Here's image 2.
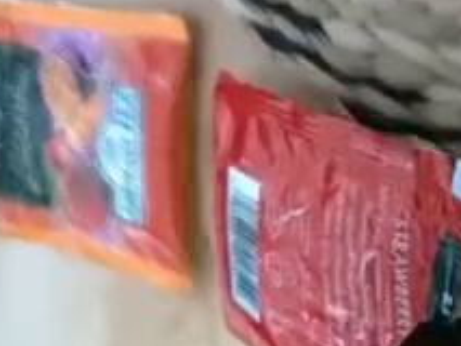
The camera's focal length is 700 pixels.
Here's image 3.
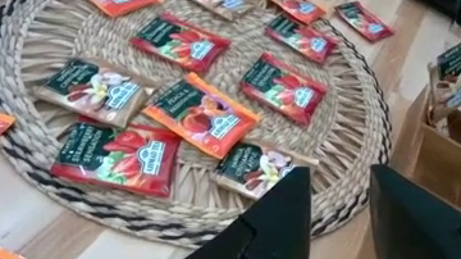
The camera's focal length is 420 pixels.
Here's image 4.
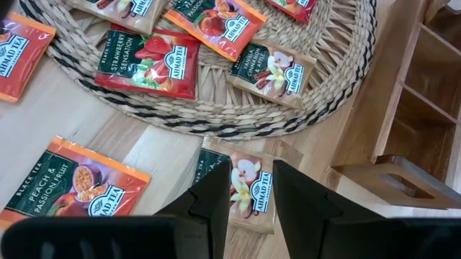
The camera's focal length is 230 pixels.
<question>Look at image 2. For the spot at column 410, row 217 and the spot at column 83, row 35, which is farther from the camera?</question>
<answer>the spot at column 83, row 35</answer>
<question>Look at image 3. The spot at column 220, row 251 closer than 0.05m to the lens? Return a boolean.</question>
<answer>false</answer>
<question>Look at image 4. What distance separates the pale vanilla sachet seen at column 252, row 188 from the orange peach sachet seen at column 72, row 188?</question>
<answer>approximately 0.132m</answer>
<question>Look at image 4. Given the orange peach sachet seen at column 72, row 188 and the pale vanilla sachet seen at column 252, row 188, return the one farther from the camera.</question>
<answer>the pale vanilla sachet</answer>
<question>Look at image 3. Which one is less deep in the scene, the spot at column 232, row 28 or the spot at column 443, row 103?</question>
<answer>the spot at column 443, row 103</answer>
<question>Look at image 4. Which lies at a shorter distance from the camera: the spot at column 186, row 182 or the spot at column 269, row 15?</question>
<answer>the spot at column 186, row 182</answer>
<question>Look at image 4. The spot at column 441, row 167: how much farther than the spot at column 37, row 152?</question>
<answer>approximately 0.036m</answer>
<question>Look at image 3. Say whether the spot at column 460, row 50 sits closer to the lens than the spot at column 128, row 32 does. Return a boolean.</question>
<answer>true</answer>
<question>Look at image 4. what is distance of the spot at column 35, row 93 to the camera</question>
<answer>approximately 0.171m</answer>
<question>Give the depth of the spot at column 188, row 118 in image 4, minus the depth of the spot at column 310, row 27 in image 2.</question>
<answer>0.058m</answer>
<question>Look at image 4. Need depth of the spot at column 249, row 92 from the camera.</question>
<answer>approximately 0.211m</answer>
